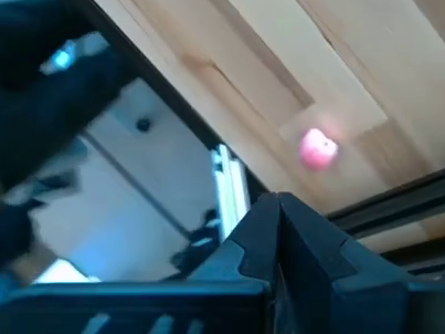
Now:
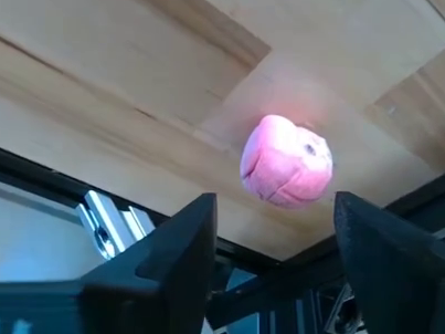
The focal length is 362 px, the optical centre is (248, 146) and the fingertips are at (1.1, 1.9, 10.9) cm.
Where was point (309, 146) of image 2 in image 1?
[326, 143]
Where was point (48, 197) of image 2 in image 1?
[203, 141]
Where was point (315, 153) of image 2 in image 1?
[325, 149]
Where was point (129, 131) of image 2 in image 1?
[252, 121]
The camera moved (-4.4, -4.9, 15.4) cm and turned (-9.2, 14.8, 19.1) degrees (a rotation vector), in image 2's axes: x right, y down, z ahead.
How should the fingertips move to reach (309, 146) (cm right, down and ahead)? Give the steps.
Same point in image 1: (326, 143)
Lens distortion: small
With the camera's turn undone = (326, 143) rotated by (9.2, -14.8, -19.1) degrees = (218, 76)
Parallax in x = 218 - 309 = -91 px
Pixels from centre = 218 - 248 = -30 px
Depth = (focal length · move right - pixels from centre · move ahead) / parallax = (362 · (-4.4) - (-30) · 15.4) / (-91) = (-1592.8 - (-462)) / (-91) = -1130.8 / (-91) = 12.4 cm
Right of the camera = (x - centre x) · depth / focal length = (309 - 248) · 12.4 / 362 = 2.1 cm
Down from the camera = (y - centre y) · depth / focal length = (146 - 146) · 12.4 / 362 = 0.0 cm
Offset = (right, down, depth) - fingertips = (2.1, 0.0, 12.4) - (1.1, 1.9, 10.9) = (1.0, -1.9, 1.5) cm
Would the fingertips close on that exact spot? no
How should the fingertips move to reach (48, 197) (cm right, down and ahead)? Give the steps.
Same point in image 1: (203, 141)
Lens distortion: small
With the camera's turn undone = (203, 141) rotated by (9.2, -14.8, -19.1) degrees = (94, 113)
Parallax in y = 113 - 197 = -84 px
Pixels from centre = 113 - 146 = -33 px
Depth = (focal length · move down - pixels from centre · move ahead) / parallax = (362 · (-4.9) - (-33) · 15.4) / (-84) = (-1773.8 - (-508.2)) / (-84) = -1265.6 / (-84) = 15.1 cm
Right of the camera = (x - centre x) · depth / focal length = (48 - 248) · 15.1 / 362 = -8.3 cm
Down from the camera = (y - centre y) · depth / focal length = (197 - 146) · 15.1 / 362 = 2.1 cm
Offset = (right, down, depth) - fingertips = (-8.3, 2.1, 15.1) - (1.1, 1.9, 10.9) = (-9.4, 0.2, 4.2) cm
Would the fingertips close on that exact spot? no
